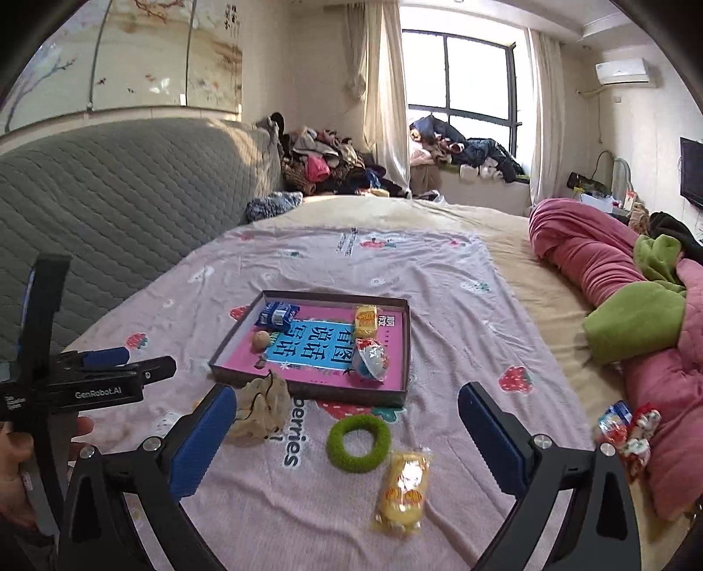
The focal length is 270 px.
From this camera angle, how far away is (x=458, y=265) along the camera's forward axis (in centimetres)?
69.5

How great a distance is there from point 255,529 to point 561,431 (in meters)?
0.399

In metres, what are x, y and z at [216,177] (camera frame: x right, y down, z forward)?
(-0.615, -0.602, 1.037)

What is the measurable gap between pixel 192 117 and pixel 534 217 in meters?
1.700

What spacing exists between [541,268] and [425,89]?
3.125 metres

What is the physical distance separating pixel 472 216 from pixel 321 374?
1.243m

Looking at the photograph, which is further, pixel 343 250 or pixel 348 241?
pixel 348 241

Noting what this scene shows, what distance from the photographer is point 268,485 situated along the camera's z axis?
0.792 feet

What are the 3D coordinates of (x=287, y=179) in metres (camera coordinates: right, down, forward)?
(-0.433, -0.897, 1.712)

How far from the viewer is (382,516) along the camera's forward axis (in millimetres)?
199

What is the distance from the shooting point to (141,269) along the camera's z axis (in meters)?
0.680

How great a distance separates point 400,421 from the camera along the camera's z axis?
1.062ft

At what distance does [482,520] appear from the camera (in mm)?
187

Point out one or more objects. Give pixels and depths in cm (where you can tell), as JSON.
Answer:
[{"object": "grey padded headboard", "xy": [110, 197]}, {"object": "yellow snack packet", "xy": [402, 494], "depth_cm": 21.3}, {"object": "green ring", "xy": [358, 442]}, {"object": "beige scrunchie", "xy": [259, 408], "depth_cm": 29.1}, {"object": "shallow dark tray", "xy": [307, 393], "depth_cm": 36.2}]

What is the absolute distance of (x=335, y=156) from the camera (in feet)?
5.948

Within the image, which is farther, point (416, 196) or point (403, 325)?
point (416, 196)

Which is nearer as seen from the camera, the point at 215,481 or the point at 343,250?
the point at 215,481

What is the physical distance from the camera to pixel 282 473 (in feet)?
0.848
